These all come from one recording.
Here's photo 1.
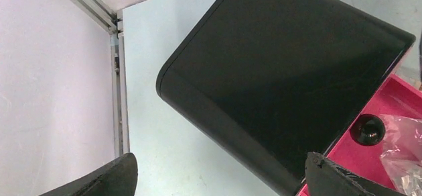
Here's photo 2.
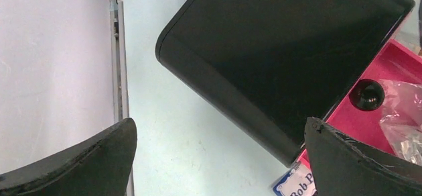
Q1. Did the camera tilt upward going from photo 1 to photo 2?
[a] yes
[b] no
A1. [b] no

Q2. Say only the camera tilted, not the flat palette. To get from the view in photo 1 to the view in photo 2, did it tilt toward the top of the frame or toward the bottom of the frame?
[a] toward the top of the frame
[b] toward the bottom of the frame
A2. [b] toward the bottom of the frame

